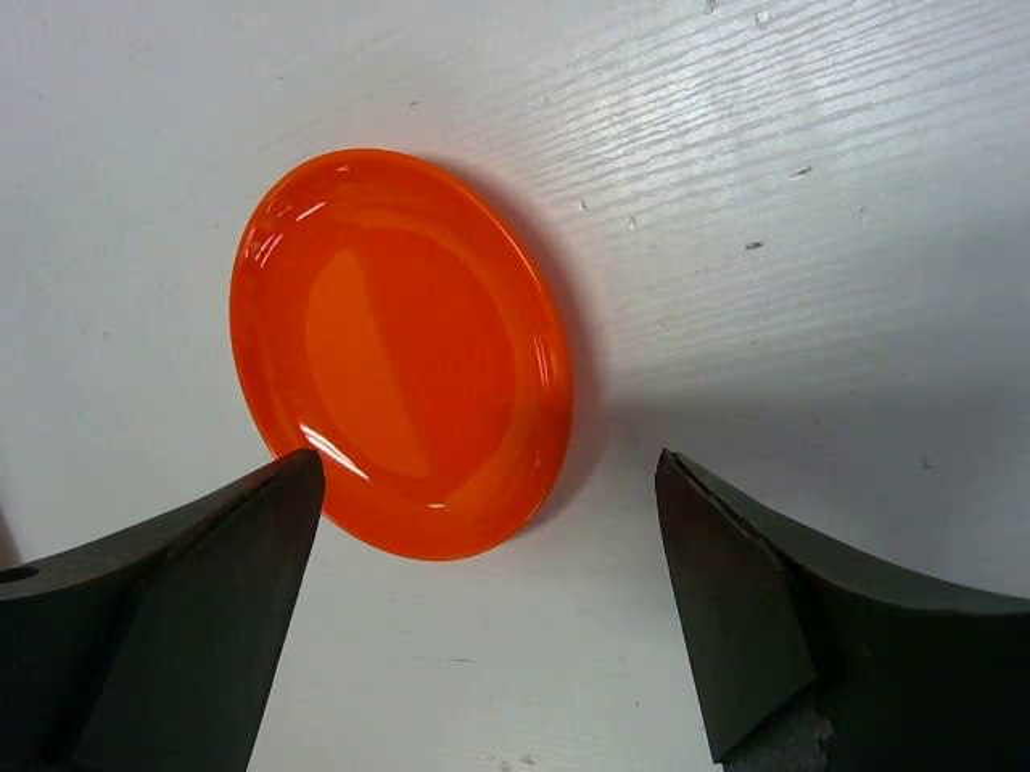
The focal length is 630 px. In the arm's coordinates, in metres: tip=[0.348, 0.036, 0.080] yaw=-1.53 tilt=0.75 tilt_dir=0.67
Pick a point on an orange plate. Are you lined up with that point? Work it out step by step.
Orange plate: pixel (398, 341)
Spot straight below the gripper: (596, 392)
Error right in the picture ≈ -0.074 m
Error up in the picture ≈ 0.011 m
Picture right, in the arm's axes = (cos(yaw), sin(yaw)) = (cos(-1.53), sin(-1.53)) = (0.041, -0.999)
Picture up, in the arm's axes = (-sin(yaw), cos(yaw)) = (0.999, 0.041)
Move = error right * picture right + error up * picture up = -0.074 * (0.041, -0.999) + 0.011 * (0.999, 0.041) = (0.008, 0.074) m
Target = tip + move = (0.348, 0.036) + (0.008, 0.074) = (0.356, 0.110) m
Length of the move = sqrt(0.008^2 + 0.074^2) = 0.074 m
Lined up (within 0.02 m)? 0.074 >= 0.02, so no
